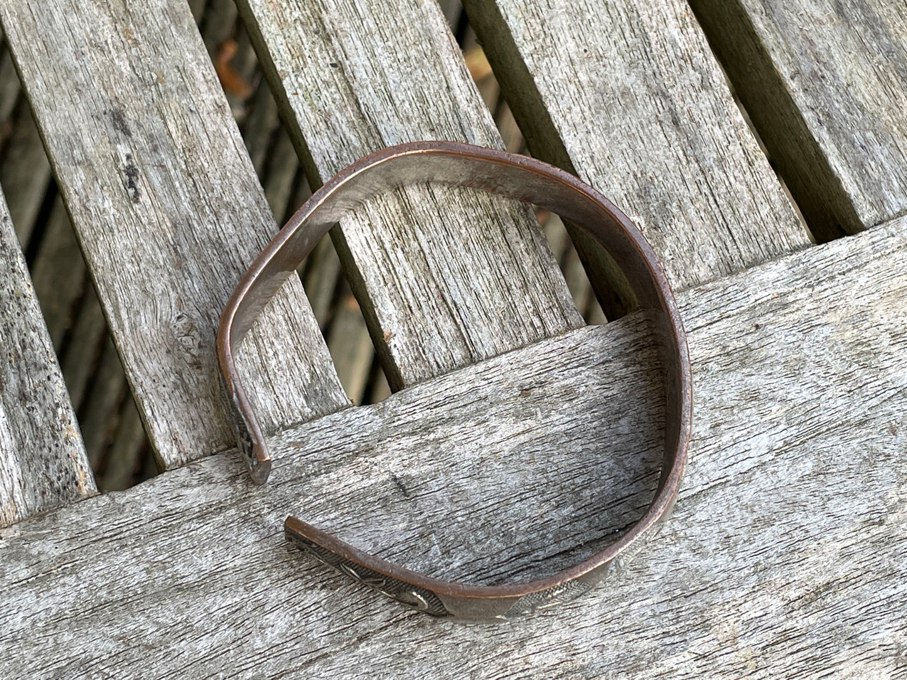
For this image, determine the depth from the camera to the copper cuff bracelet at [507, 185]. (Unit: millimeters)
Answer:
166 millimeters
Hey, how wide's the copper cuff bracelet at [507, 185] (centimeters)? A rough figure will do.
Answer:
6 centimeters
